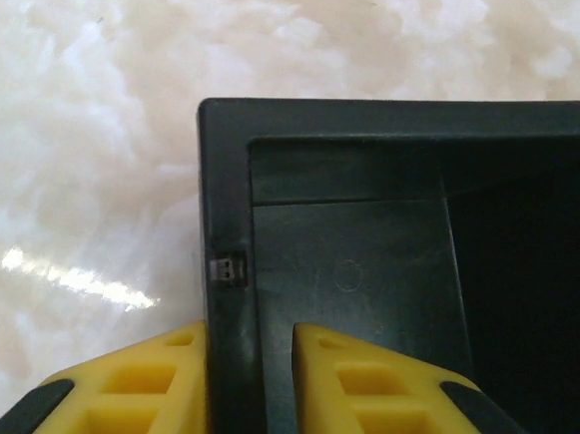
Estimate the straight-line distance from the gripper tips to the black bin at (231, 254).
3.1 cm, roughly.
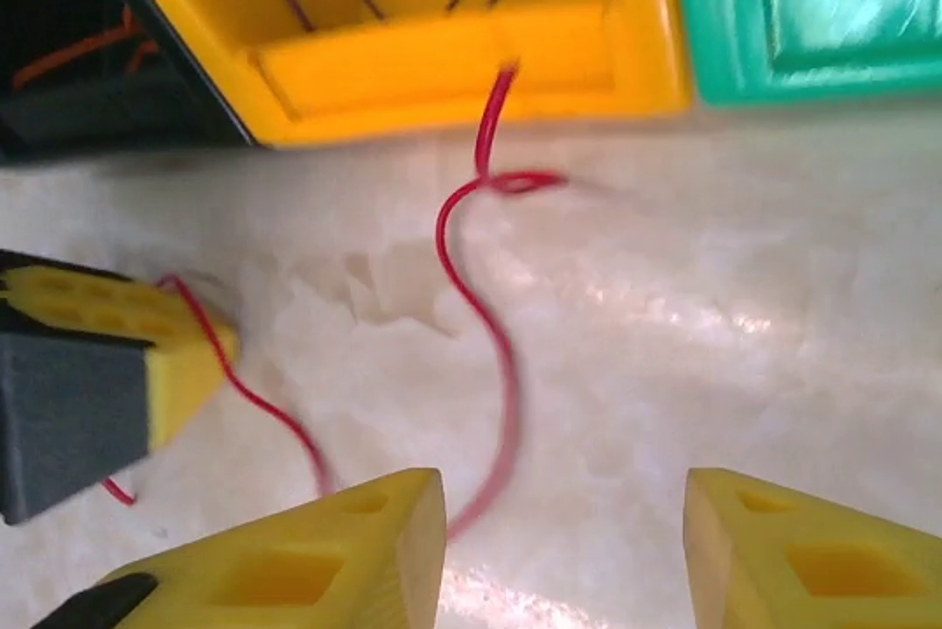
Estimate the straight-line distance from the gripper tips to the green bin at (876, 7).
10.2 cm, roughly.
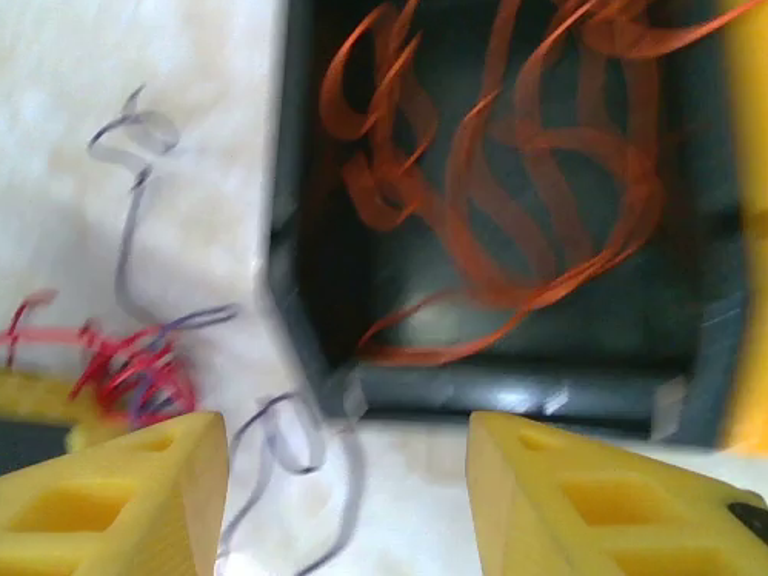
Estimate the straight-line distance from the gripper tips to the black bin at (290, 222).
8.4 cm, roughly.
